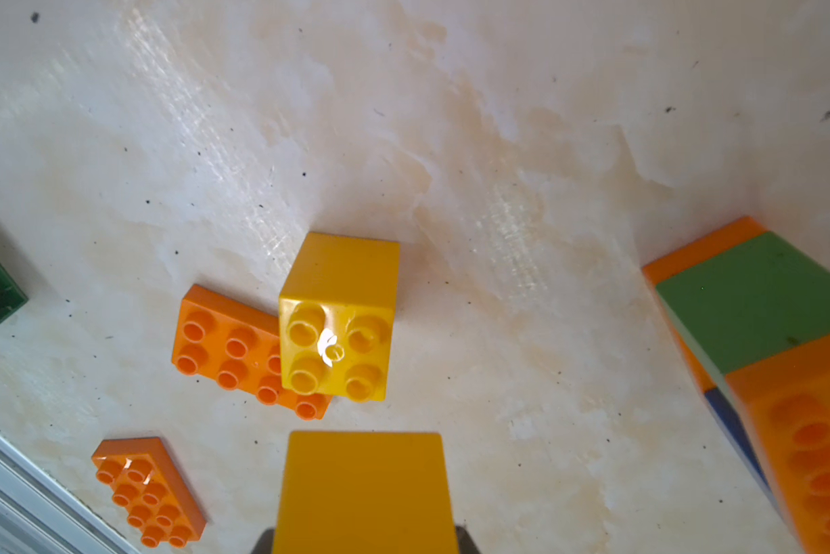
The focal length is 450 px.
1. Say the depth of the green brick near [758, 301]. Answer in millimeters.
116
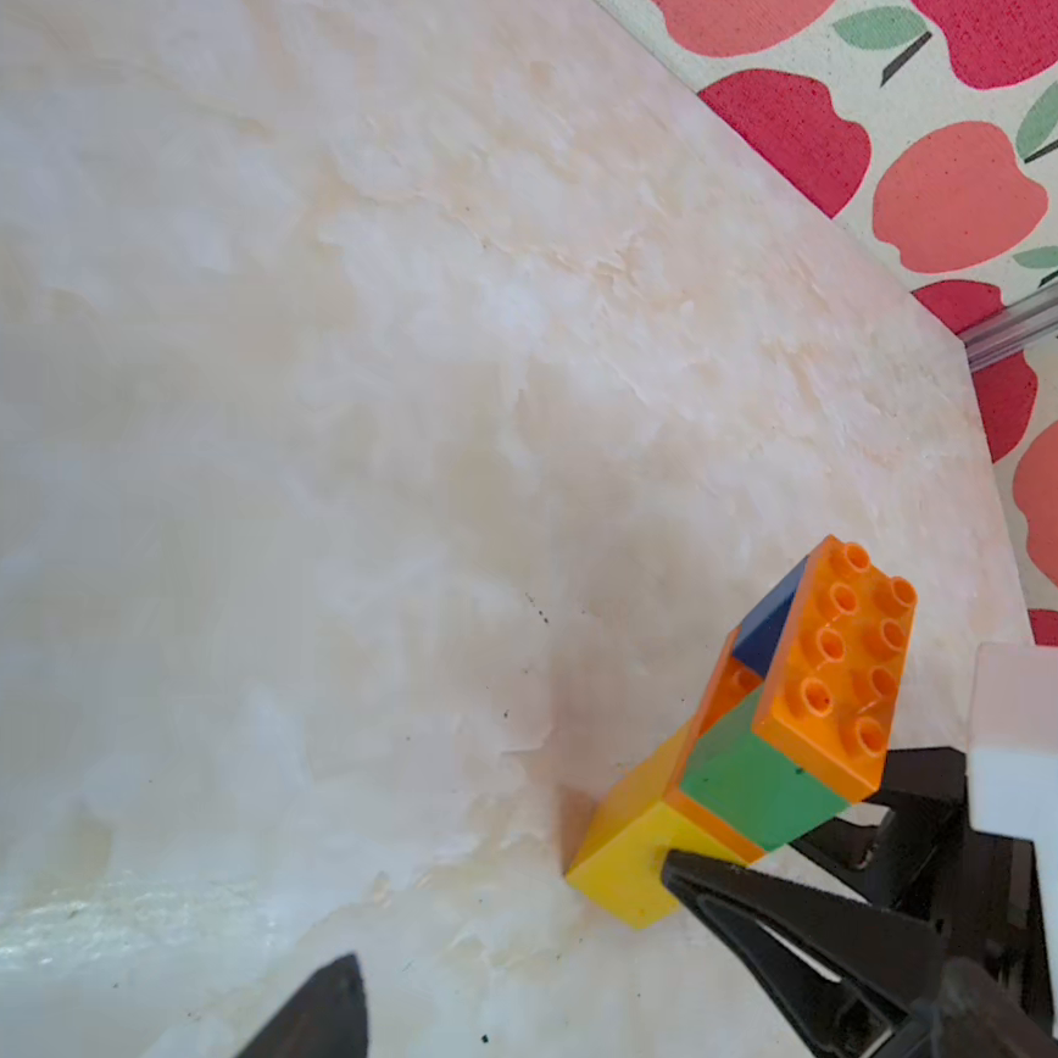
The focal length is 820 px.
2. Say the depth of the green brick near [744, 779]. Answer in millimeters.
200
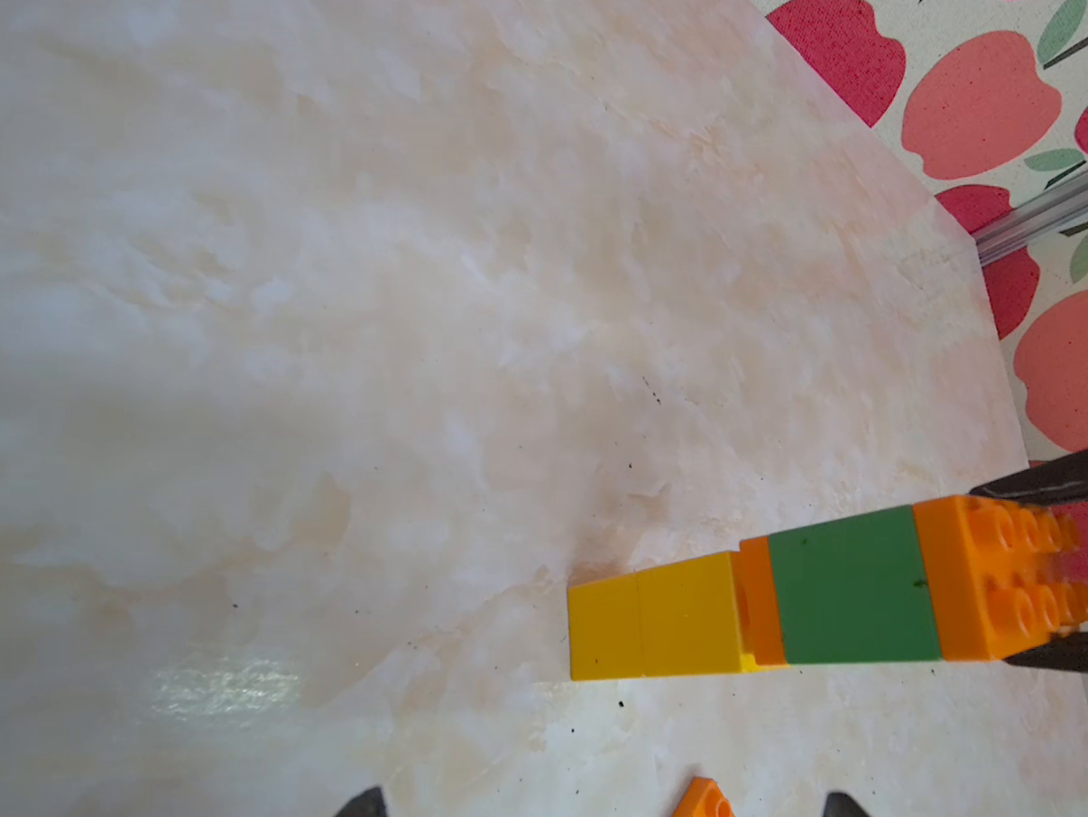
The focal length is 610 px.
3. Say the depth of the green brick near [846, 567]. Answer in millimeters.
145
